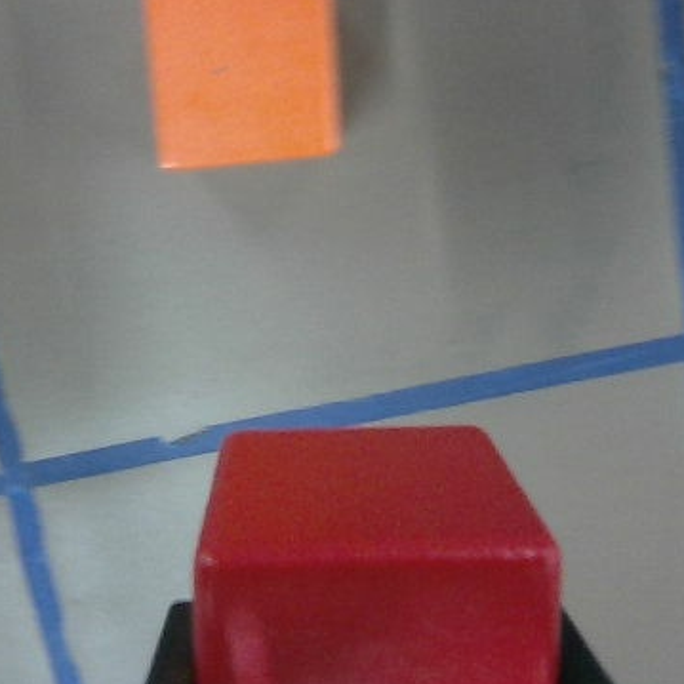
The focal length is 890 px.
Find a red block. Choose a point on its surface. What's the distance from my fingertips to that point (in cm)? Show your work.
Where the fingertips would meet: at (362, 646), depth ≈ 16.0 cm
Red block: at (376, 599), depth ≈ 11.7 cm
Ahead = object depth - fingertip depth = 11.7 - 16.0 = -4.3 cm
Right of the fingertips ≈ -0.1 cm
Down from the fingertips ≈ -2.2 cm
Straight-line distance = sqrt(ahead^2 + right^2 + down^2) = sqrt((-4.3)^2 + (-0.1)^2 + (-2.2)^2) = 4.8 cm
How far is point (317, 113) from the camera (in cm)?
23.8
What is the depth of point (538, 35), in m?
0.279
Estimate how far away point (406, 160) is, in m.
0.288
